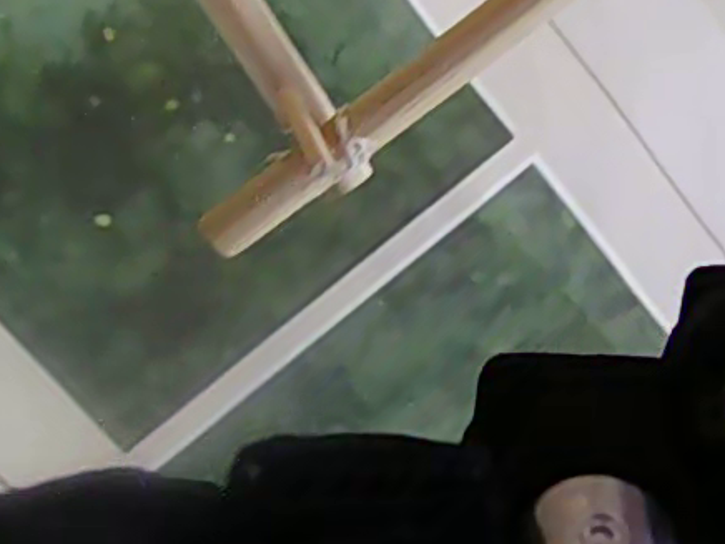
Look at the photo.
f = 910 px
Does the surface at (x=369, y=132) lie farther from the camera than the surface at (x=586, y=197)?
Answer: no
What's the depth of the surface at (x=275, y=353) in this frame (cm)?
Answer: 40.4
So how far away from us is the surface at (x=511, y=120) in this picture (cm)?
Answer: 39.5
